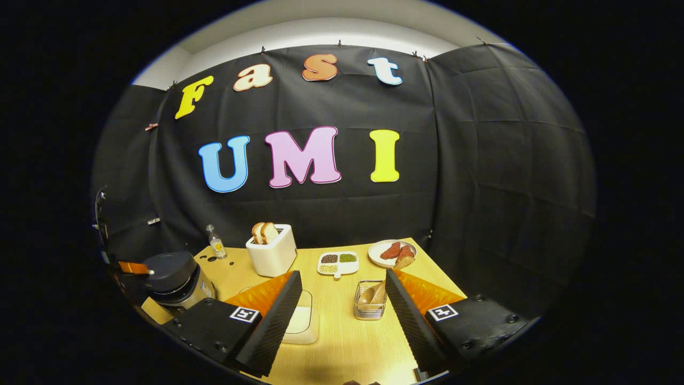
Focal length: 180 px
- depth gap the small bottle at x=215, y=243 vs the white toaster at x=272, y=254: 0.085 m
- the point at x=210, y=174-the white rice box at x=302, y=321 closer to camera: the white rice box at x=302, y=321
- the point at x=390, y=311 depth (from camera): 0.354 m
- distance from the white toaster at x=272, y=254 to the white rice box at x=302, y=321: 0.274 m
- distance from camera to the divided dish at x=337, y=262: 0.631 m
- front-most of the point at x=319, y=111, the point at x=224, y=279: the point at x=224, y=279
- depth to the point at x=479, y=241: 0.671 m
